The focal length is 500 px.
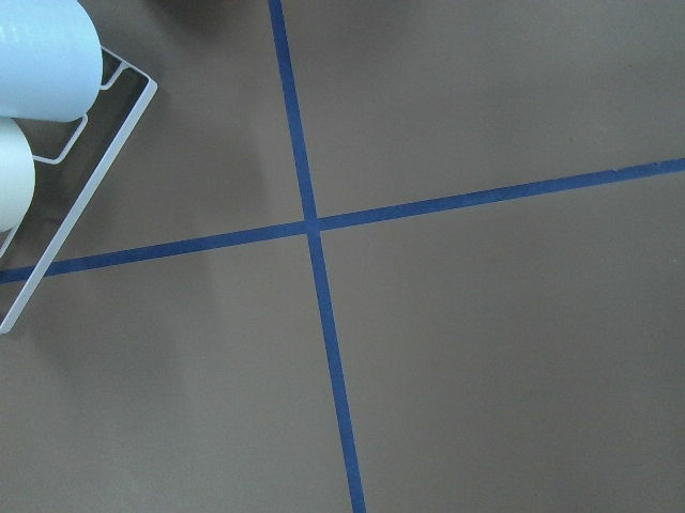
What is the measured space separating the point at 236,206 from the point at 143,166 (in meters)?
0.077

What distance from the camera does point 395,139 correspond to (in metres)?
0.380

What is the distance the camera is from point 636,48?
37.7cm

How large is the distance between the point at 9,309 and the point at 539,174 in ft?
1.375

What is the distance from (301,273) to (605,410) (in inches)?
10.04

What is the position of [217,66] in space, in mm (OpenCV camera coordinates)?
(-96, -147, 380)

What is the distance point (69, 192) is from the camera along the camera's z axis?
380mm

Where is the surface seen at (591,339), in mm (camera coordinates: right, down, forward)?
(189, 61, 379)

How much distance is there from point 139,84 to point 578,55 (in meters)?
0.334

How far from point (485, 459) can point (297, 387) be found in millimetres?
154

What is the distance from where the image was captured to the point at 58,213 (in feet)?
1.248

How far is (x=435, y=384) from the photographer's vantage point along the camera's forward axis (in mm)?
381

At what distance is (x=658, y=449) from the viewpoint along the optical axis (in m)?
0.379

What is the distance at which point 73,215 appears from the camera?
0.376 meters

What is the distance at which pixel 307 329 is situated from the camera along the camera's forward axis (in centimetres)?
38.1

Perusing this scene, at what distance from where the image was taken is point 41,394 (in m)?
0.383

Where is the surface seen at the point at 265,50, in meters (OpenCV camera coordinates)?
(-0.059, -0.159, 0.380)

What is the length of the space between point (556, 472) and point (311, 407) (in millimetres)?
193
